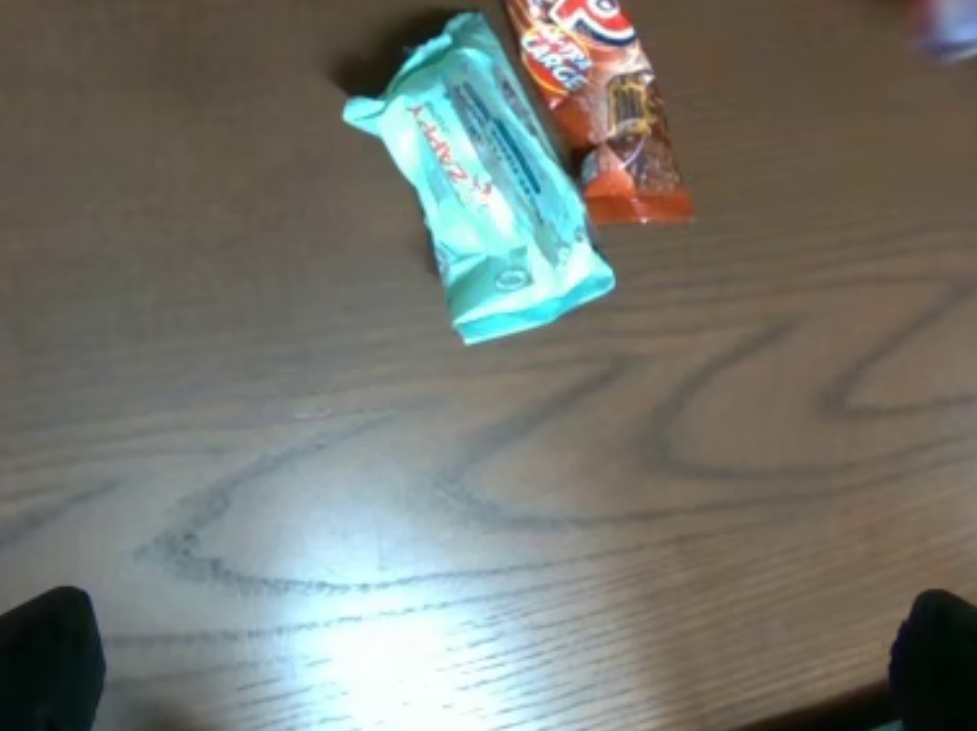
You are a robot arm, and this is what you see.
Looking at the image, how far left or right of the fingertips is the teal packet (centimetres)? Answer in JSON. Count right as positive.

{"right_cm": -1.4}

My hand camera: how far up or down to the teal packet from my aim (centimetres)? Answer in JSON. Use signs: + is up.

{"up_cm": 1.0}

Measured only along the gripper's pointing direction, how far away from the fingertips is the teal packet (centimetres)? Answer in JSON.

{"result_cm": 23.6}

